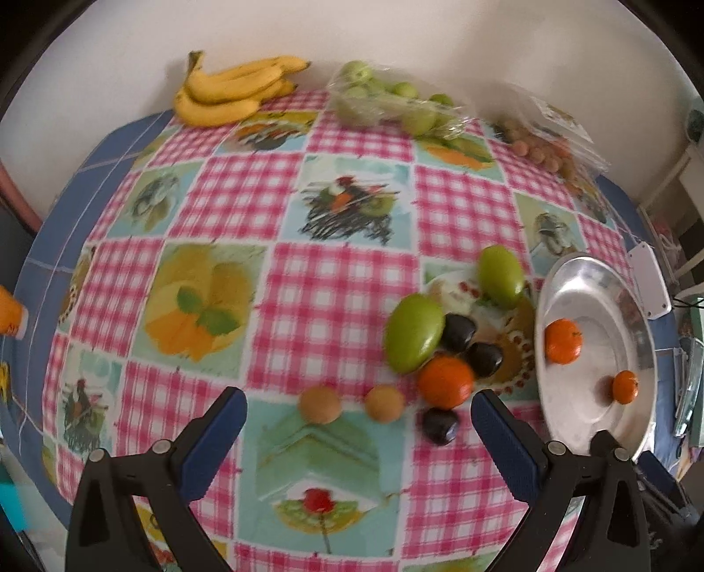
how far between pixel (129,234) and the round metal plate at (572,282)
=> 49.5 cm
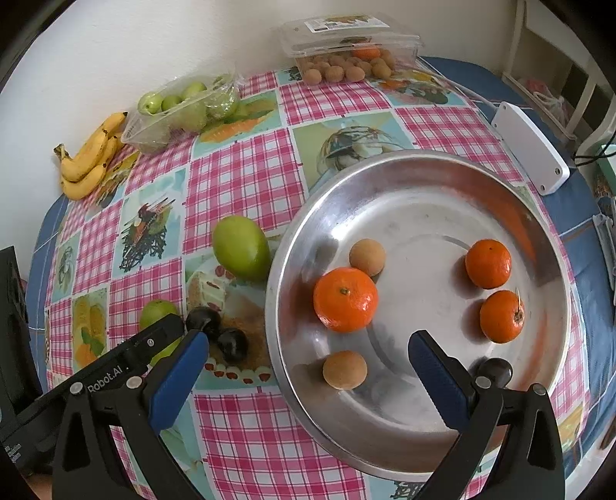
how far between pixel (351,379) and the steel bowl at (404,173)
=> 15.3 cm
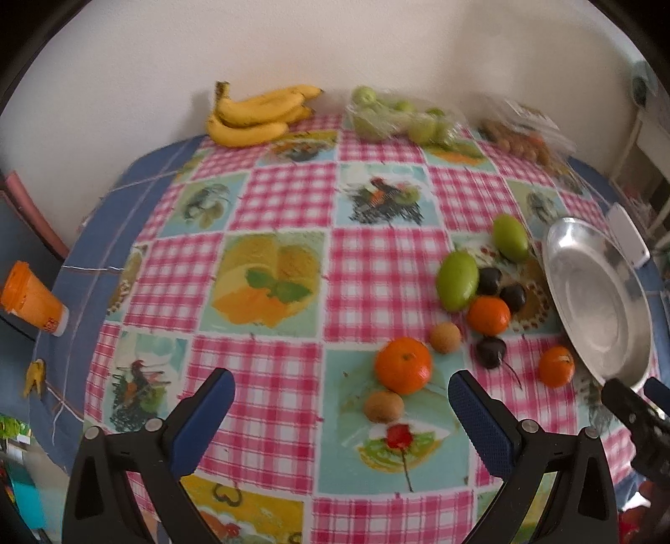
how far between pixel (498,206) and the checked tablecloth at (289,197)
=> 26.7 cm
